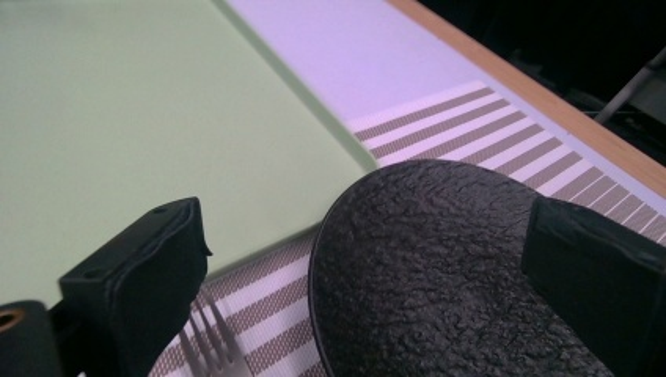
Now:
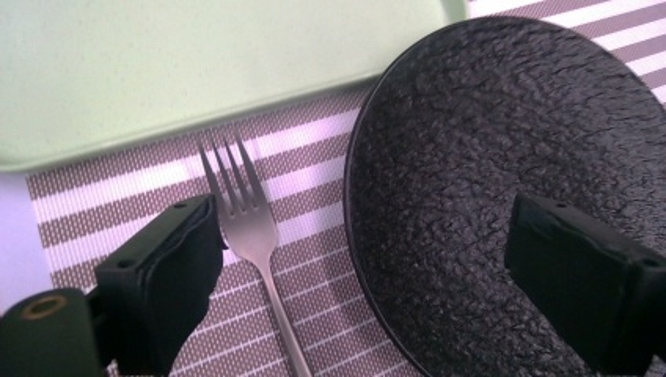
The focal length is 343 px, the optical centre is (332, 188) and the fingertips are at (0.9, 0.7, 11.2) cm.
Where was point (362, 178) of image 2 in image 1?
[325, 307]
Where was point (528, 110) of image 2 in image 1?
[450, 222]
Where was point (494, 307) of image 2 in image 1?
out of view
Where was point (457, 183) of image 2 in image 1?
[414, 294]
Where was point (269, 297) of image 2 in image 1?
out of view
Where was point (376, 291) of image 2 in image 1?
out of view
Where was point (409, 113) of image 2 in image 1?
[353, 245]
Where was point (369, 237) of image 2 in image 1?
[346, 362]
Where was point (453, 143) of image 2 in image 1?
[398, 261]
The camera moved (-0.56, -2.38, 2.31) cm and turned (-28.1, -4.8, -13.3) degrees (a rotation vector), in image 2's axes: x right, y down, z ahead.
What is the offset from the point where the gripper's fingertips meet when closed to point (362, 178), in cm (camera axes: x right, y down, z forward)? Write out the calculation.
Match in image 1: (325, 307)
Lens distortion: small
Without the rotation = (325, 307) rotated by (28.1, 4.8, 13.3) degrees = (347, 134)
Shift in y = 134 - 178 = -44 px
Pixels from centre = 134 - 188 = -54 px
Depth = (focal length · move down - pixels from centre · move ahead) / shift = (343 · (-2.38) - (-54) · 2.31) / (-44) = (-816.34 - (-124.74)) / (-44) = -691.6 / (-44) = 15.7 cm
Right of the camera = (x - centre x) · depth / focal length = (362 - 332) · 15.7 / 343 = 1.4 cm
Down from the camera = (y - centre y) · depth / focal length = (178 - 188) · 15.7 / 343 = -0.5 cm
From the fingertips = (right, down, depth) - fingertips = (1.4, -0.5, 15.7) - (0.9, 0.7, 11.2) = (0.5, -1.2, 4.5) cm
Between the fingers? no
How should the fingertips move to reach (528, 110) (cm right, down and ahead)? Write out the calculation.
Match in image 1: (450, 222)
Lens distortion: small
Without the rotation = (450, 222) rotated by (28.1, 4.8, 13.3) degrees = (500, 80)
Shift in y = 80 - 110 = -30 px
Pixels from centre = 80 - 188 = -108 px
Depth = (focal length · move down - pixels from centre · move ahead) / shift = (343 · (-2.38) - (-108) · 2.31) / (-30) = (-816.34 - (-249.48)) / (-30) = -566.86 / (-30) = 18.9 cm
Right of the camera = (x - centre x) · depth / focal length = (528 - 332) · 18.9 / 343 = 10.8 cm
Down from the camera = (y - centre y) · depth / focal length = (110 - 188) · 18.9 / 343 = -4.3 cm
From the fingertips = (right, down, depth) - fingertips = (10.8, -4.3, 18.9) - (0.9, 0.7, 11.2) = (9.9, -5.0, 7.7) cm
Between the fingers? no
